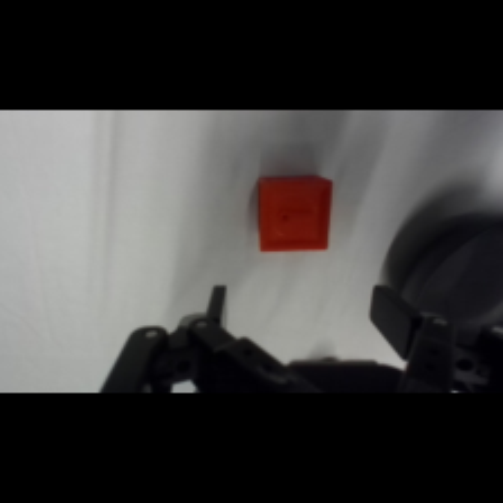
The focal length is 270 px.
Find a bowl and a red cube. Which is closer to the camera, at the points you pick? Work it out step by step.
Bowl: at (443, 263), depth ≈ 26.9 cm
Red cube: at (295, 212), depth ≈ 21.3 cm
Depths: 21.3 < 26.9
Closer to the camera: red cube
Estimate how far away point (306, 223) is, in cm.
21.6
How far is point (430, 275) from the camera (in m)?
0.249
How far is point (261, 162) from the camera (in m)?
0.247
